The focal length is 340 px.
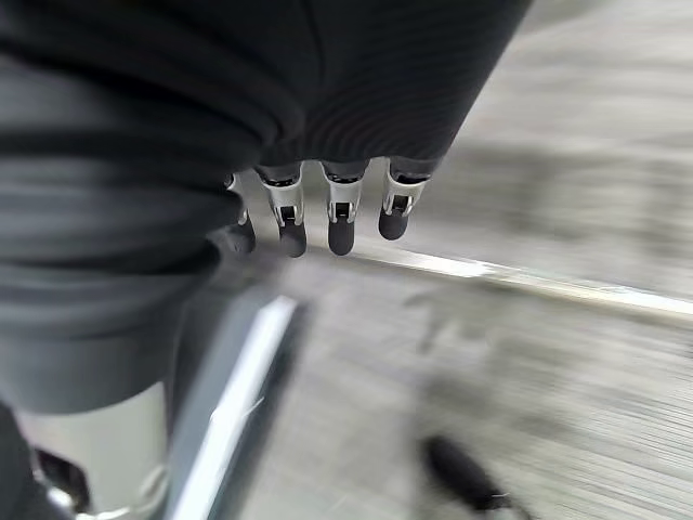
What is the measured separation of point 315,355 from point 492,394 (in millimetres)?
291

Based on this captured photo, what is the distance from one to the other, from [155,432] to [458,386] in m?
0.551

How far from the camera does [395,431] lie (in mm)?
550

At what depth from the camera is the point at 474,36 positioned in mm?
53

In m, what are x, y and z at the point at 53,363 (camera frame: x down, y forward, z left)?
(0.013, 0.051, 0.041)

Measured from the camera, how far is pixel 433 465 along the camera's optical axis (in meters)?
0.525

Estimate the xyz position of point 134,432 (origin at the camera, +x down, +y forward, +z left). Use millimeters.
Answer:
(29, 64, 36)

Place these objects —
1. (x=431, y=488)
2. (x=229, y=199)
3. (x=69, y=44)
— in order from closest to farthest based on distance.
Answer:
1. (x=69, y=44)
2. (x=229, y=199)
3. (x=431, y=488)

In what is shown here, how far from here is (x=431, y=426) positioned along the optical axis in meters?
0.539

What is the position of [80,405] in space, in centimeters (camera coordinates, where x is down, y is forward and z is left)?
(2.1, 5.5, 4.0)

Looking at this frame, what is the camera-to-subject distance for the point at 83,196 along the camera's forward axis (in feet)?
0.143

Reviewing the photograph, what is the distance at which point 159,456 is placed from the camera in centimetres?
7.6

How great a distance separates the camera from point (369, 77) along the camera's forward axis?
62 mm

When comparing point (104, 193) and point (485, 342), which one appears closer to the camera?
point (104, 193)

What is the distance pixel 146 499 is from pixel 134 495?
1.3cm

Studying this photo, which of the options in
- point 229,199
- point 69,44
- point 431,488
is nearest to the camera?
point 69,44

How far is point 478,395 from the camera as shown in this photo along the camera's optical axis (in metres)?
0.534

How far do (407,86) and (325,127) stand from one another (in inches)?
0.85

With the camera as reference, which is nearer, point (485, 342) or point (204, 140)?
point (204, 140)

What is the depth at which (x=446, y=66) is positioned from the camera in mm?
60

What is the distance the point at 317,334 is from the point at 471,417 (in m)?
0.282

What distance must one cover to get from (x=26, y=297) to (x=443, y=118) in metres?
0.083

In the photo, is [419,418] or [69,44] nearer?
[69,44]
